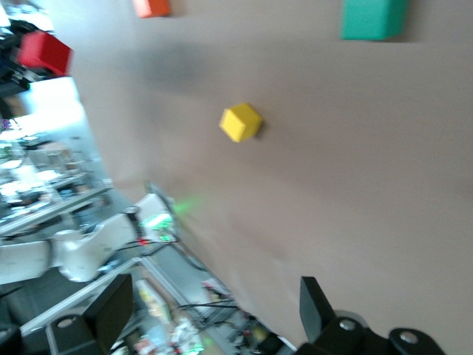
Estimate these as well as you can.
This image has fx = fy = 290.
Operator: Is the yellow cube to the gripper's left or to its right?
Robot: The answer is right.
Operator: How far forward, along the gripper's axis, is the yellow cube from the tips of the jaws?
Robot: Roughly 37.8 centimeters.
Operator: How should the TCP move vertically in its camera image, up or down, to point straight at the yellow cube?
Robot: Head up to aim at the yellow cube.
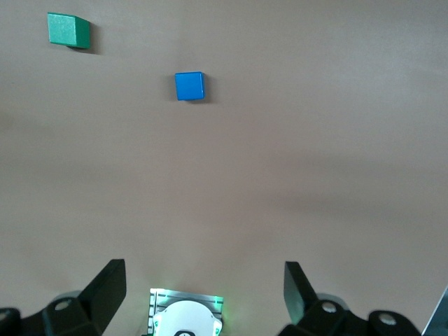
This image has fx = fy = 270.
Operator: Is the blue block @ column 190, row 87 to the gripper's left or to its right?
Robot: The answer is left.
Operator: How far forward, along the gripper's axis, is the blue block @ column 190, row 87 from the tips of the jaws?
Robot: Roughly 36.8 centimeters.
Operator: How should the TCP move vertically in its camera image, up or down, to point straight at the blue block @ column 190, row 87?
Robot: Head up to aim at the blue block @ column 190, row 87.
